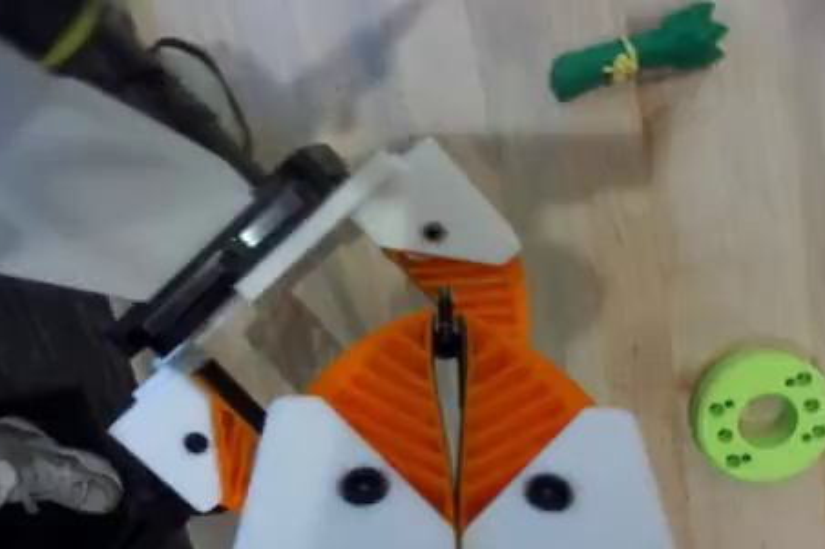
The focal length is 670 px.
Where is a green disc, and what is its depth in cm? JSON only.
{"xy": [760, 453], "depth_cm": 43.5}
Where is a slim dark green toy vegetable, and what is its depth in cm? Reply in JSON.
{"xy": [676, 46], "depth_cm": 37.6}
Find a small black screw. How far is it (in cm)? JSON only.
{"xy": [550, 491], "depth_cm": 14.2}
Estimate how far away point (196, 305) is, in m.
0.249
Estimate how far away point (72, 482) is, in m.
1.393
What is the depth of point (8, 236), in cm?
17.4
